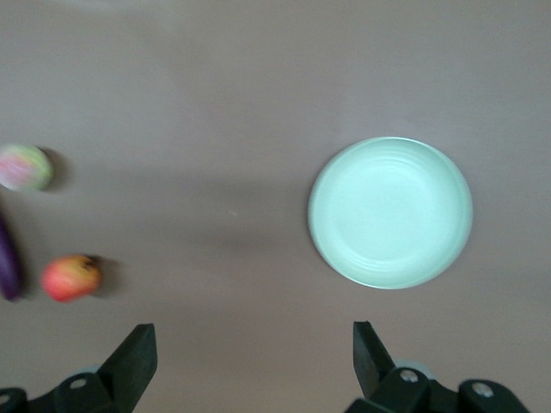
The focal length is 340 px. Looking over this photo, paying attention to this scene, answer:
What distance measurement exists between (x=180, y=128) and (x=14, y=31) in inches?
12.92

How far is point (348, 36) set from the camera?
48.7 centimetres

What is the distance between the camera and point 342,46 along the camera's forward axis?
0.49m

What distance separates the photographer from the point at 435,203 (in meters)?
0.49

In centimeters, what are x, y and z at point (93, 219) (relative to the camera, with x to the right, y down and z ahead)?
(-31.9, 2.3, 58.3)

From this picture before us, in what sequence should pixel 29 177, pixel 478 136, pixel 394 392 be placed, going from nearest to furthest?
pixel 394 392, pixel 478 136, pixel 29 177

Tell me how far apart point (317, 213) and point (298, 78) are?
20.6cm

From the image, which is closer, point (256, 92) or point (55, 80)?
point (256, 92)

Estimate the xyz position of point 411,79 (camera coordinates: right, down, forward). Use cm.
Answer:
(19.7, -18.4, 48.1)

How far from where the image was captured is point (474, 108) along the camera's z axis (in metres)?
0.47

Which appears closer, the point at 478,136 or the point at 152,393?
the point at 478,136

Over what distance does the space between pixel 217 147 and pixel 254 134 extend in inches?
2.46

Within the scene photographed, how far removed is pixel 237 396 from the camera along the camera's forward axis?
58.6 centimetres

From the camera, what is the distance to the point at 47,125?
1.875 feet

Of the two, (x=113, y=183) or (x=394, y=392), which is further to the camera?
(x=113, y=183)

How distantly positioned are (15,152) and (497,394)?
2.136 ft

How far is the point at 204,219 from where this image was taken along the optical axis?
0.55 meters

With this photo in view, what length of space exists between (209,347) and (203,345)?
0.037 feet

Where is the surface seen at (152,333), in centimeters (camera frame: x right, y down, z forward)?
(-5.5, 5.6, 14.7)

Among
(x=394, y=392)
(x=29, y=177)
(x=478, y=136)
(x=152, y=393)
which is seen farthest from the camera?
(x=152, y=393)

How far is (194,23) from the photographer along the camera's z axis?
51.6cm

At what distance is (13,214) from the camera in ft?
1.98

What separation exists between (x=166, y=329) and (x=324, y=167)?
39.2 cm
